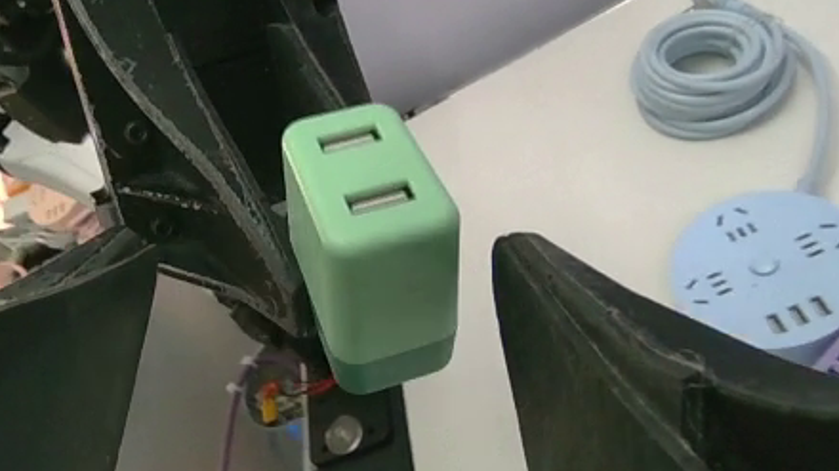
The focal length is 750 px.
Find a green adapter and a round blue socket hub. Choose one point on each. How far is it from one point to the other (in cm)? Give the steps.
Green adapter: at (370, 208), depth ≈ 13.5 cm
Round blue socket hub: at (773, 269), depth ≈ 42.9 cm
Difference in the image plane ≈ 25.4 cm
Depth difference = 42.9 − 13.5 = 29.4 cm
Distance = √(difference in the image plane² + depth difference²) = √(25.4² + 29.4²) = 38.9 cm
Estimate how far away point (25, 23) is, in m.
0.32
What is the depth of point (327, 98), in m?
0.20
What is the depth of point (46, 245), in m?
1.08
